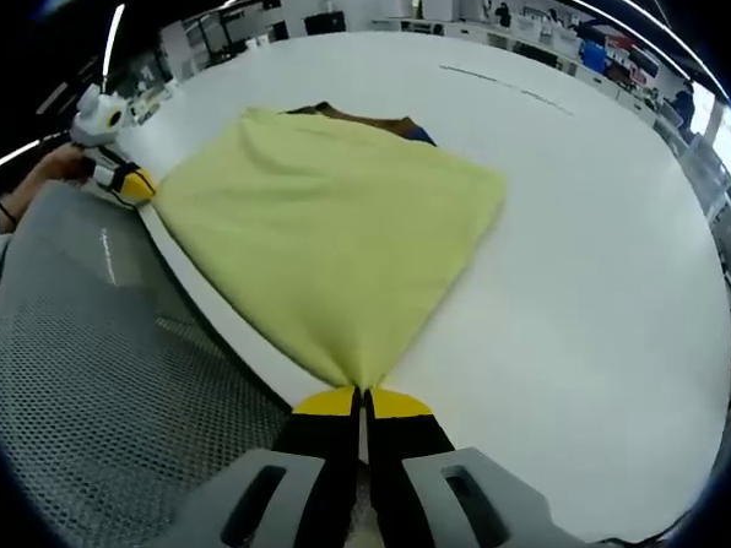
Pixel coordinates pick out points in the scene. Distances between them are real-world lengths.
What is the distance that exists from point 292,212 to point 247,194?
0.06 meters

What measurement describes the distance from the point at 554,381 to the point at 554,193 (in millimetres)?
169

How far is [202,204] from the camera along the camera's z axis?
0.20 m

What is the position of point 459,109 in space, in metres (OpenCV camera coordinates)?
(0.122, -0.214, 0.273)

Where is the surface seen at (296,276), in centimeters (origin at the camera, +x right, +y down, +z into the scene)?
(-4.3, 0.1, 15.6)

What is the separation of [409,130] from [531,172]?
12.8cm

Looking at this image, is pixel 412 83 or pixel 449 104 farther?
pixel 412 83

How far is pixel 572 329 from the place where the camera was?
12.4cm

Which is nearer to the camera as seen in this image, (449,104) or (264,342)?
(264,342)

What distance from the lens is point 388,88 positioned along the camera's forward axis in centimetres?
32.4

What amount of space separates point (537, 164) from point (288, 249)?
0.25 meters

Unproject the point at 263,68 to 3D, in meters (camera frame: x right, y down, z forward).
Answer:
(-0.310, -0.628, 0.559)

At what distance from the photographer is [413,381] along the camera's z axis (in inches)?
4.90

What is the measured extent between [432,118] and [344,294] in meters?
0.24

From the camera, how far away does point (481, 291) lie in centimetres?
14.6

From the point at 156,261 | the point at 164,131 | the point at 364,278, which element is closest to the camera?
the point at 364,278

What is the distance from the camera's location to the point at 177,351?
0.15 m

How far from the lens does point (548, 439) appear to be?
9.4 cm

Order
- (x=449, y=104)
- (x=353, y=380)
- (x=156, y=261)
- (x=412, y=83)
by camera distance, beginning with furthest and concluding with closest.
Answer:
1. (x=412, y=83)
2. (x=449, y=104)
3. (x=156, y=261)
4. (x=353, y=380)

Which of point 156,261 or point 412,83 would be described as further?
point 412,83

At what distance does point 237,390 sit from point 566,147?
16.43 inches

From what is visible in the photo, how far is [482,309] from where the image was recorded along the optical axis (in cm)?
14.0

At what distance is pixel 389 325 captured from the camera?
13.8 centimetres
